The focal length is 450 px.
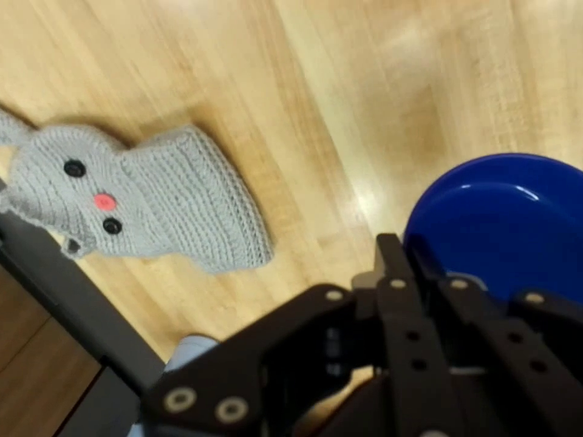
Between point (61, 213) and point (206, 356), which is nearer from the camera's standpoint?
point (206, 356)

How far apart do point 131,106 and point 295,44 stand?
0.511ft

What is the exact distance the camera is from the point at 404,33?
0.275 metres

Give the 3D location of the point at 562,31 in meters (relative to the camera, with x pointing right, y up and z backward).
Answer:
(0.156, 0.108, -0.245)

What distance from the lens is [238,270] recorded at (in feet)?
1.546

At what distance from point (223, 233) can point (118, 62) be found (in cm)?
16.0

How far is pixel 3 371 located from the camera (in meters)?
1.899

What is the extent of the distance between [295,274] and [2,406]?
1933 millimetres

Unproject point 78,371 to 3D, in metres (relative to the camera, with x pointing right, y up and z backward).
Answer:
(-0.982, -0.710, -2.142)

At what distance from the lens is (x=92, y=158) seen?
399mm

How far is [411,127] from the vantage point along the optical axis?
31.3 cm

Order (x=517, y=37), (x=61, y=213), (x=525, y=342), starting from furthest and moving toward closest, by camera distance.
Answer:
(x=61, y=213)
(x=517, y=37)
(x=525, y=342)

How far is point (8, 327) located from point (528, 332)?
90.36 inches

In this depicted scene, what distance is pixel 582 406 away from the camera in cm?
7.1

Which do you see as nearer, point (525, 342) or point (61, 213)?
point (525, 342)

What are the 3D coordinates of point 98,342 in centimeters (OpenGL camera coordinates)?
(-96.1, -62.3, -231.2)

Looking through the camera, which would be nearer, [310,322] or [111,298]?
[310,322]

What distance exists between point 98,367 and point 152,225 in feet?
6.884

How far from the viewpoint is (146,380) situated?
2.445m

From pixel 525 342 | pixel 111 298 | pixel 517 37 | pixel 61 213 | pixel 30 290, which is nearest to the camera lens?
pixel 525 342

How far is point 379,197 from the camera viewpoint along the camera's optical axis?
0.359 m

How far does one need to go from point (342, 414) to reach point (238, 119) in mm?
300

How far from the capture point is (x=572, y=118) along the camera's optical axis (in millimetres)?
272
